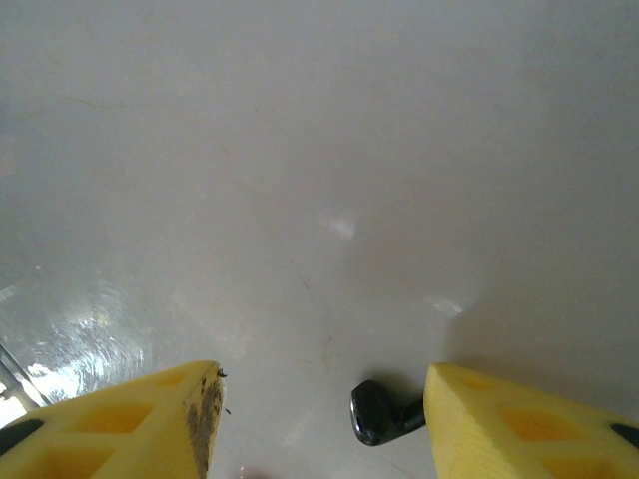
(1) Give the range difference of the surface at 317,288 relative to the surface at 452,177. Round it.
Solution: 3 cm
(2) Give the range difference of the white bench @ 320,149 relative to the surface at 599,38. Round it.
Solution: 3 cm
(3) Work out how far the surface at 527,395 is from the surface at 452,177. Round it.
Solution: 4 cm
